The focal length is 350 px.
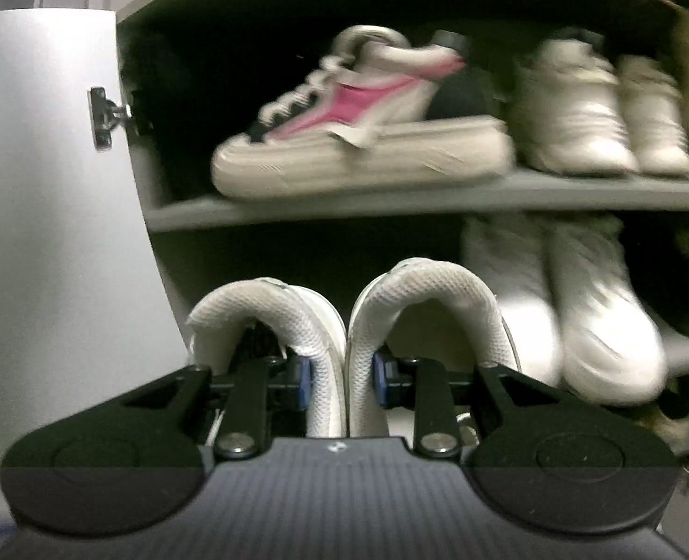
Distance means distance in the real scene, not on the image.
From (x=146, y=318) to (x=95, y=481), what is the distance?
31.0 cm

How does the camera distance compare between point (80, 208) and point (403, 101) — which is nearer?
point (403, 101)

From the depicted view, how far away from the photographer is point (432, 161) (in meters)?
0.20

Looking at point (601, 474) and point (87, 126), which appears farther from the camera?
point (87, 126)

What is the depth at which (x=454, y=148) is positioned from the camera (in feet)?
0.63

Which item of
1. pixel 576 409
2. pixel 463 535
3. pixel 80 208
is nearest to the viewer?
pixel 463 535

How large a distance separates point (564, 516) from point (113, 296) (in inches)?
13.50

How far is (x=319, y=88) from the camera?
0.668 feet

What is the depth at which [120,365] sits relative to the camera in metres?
0.28

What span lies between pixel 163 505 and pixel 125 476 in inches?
0.40

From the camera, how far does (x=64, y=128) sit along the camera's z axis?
19.6 centimetres

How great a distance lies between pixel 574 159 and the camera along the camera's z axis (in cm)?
19.6

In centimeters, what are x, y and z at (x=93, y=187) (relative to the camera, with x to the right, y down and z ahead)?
(-21.9, -8.0, 23.8)

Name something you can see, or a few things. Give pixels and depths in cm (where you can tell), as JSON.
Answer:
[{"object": "top board", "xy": [426, 199], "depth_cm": 20.6}, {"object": "pink-and-white sneaker", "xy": [361, 124], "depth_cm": 20.1}, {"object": "grey cabinet door", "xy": [43, 204]}]

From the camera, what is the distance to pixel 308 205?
23.0 cm

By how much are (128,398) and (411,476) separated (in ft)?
0.22

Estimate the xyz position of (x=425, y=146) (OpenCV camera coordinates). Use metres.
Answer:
(0.049, -0.080, 0.195)

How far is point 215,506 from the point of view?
0.04m
